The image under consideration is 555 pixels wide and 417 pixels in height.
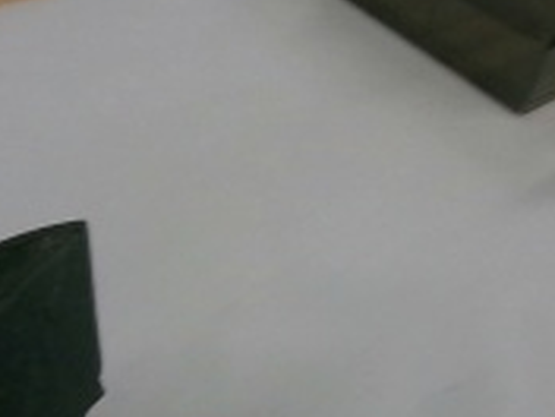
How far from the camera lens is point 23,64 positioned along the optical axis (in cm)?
30.0

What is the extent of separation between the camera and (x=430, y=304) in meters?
0.220

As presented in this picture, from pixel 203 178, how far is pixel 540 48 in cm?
14.8

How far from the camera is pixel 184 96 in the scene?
292 millimetres

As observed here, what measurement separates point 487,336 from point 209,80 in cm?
16.3

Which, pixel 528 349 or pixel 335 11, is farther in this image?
pixel 335 11

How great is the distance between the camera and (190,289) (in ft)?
0.718

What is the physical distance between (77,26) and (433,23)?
164 mm

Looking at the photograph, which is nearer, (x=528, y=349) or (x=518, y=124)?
(x=528, y=349)

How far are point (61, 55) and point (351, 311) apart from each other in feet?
0.583

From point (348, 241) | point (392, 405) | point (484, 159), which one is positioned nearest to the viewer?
point (392, 405)

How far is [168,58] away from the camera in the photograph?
0.312 metres

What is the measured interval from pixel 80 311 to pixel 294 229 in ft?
0.524

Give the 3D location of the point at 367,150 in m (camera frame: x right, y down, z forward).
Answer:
(0.037, -0.023, 0.276)

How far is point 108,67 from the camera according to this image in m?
0.303

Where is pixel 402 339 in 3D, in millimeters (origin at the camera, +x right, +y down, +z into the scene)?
(39, 41, 209)

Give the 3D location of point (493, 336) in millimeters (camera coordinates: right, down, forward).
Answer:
(69, 41, 212)

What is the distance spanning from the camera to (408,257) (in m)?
0.234

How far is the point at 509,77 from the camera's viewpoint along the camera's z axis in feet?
0.970

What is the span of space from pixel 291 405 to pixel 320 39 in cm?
19.9

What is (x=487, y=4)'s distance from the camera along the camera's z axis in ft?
0.952

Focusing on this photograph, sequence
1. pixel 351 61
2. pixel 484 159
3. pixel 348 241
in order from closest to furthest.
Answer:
pixel 348 241 → pixel 484 159 → pixel 351 61
